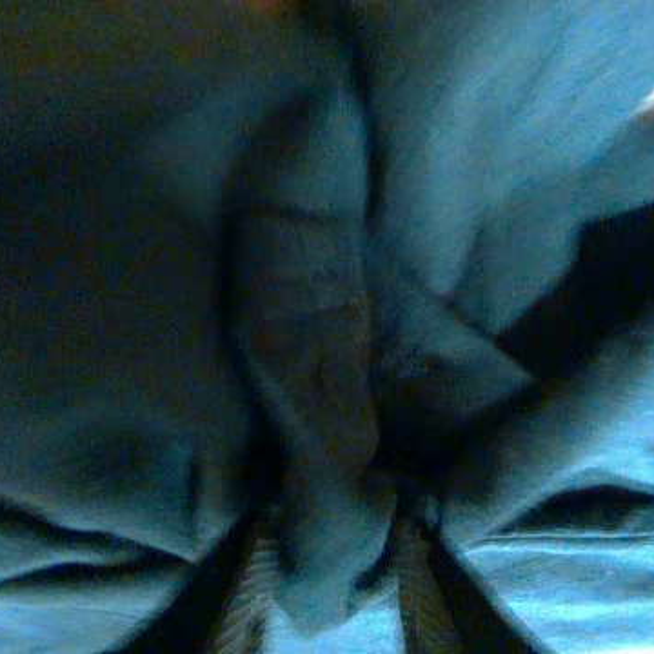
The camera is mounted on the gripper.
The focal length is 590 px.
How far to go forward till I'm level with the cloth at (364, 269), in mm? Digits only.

45

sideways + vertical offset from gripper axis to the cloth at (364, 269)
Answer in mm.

6 right, 29 up

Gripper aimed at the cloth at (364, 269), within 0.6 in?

Nope

